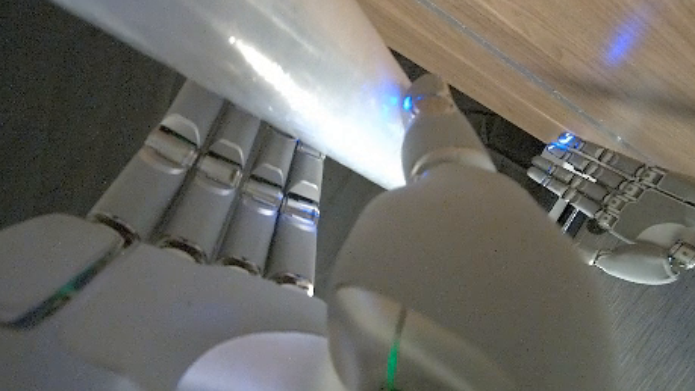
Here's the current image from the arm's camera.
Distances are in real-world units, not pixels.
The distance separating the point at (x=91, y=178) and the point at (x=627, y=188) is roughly 96.2 centimetres.
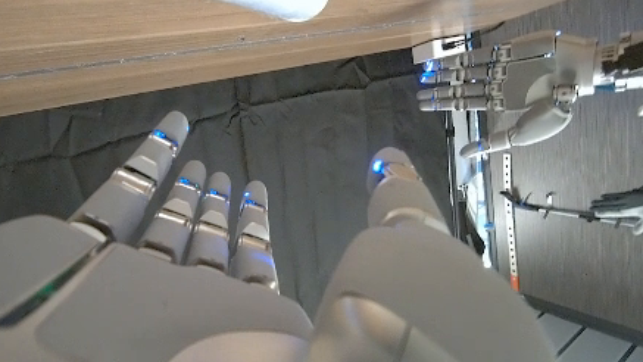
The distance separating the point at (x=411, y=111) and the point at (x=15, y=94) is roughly 104.0 centimetres.
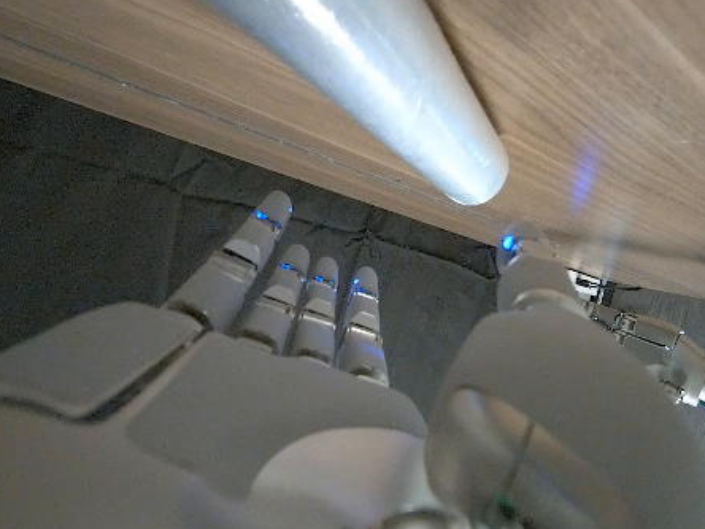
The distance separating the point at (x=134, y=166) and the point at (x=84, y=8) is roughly 50.2 centimetres.
